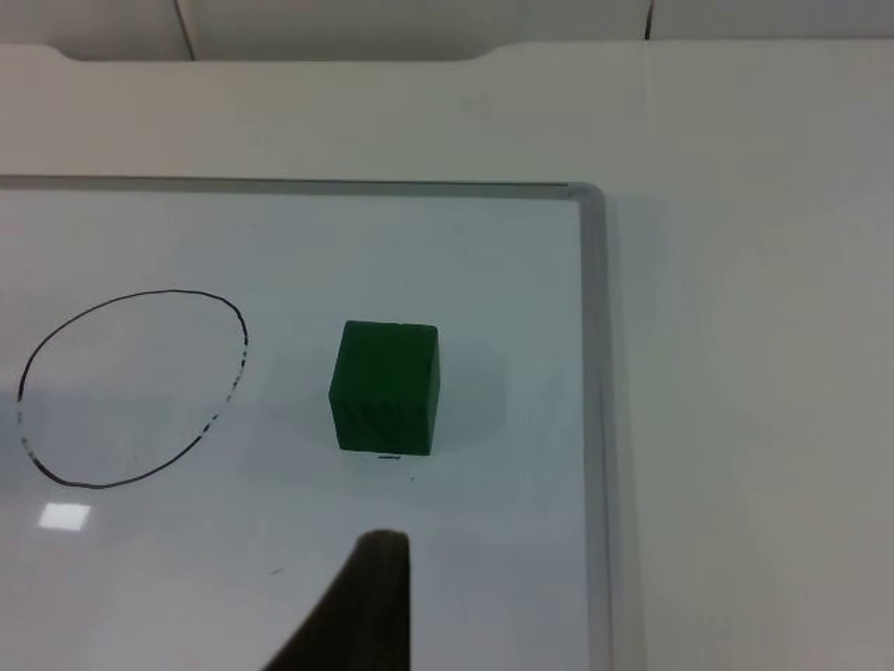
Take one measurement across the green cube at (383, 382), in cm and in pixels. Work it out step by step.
Actual span ≈ 6.8 cm
Opposite edges: (380, 452), (387, 323)
Span in the image = √((387 - 380)² + (452 - 323)²) = 129 px
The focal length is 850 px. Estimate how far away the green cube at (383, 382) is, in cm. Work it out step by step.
Depth = focal length · actual span / span in the image = 850 · 6.8 / 129 = 44.8 cm
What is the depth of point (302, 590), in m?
0.400
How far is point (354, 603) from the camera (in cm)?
9.5
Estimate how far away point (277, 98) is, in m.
0.677
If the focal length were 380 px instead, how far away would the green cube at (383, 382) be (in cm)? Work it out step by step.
Depth = focal length · actual span / span in the image = 380 · 6.8 / 129 = 20.0 cm
